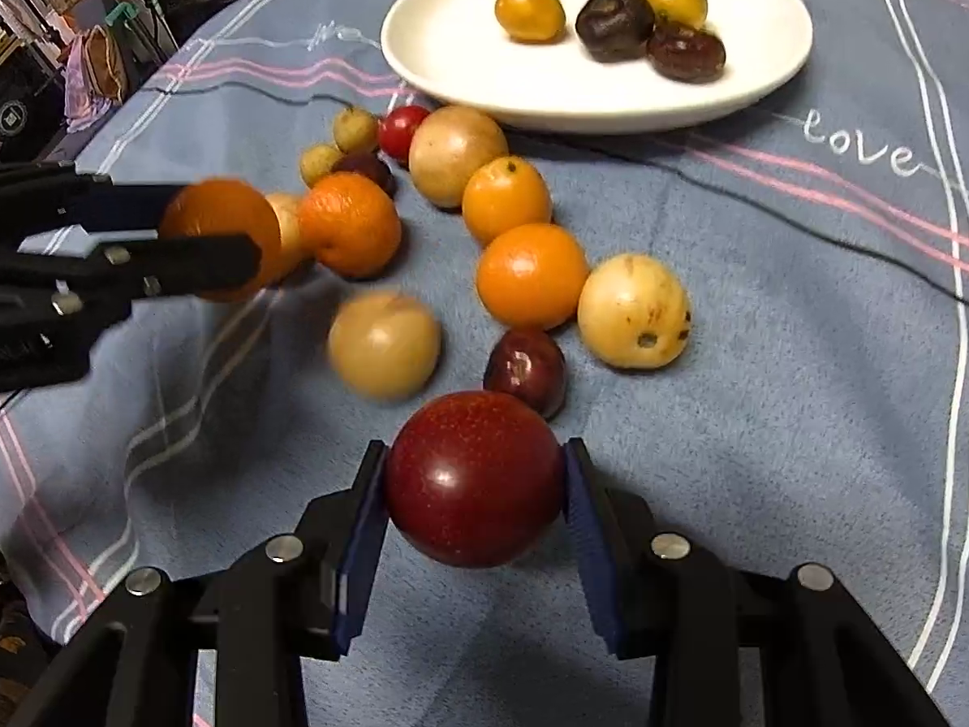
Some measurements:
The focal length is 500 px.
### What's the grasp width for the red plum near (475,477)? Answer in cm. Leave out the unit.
3.9

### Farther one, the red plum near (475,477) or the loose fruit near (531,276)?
loose fruit

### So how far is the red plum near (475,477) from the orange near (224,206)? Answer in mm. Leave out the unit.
117

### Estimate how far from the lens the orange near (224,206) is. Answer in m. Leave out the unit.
0.144

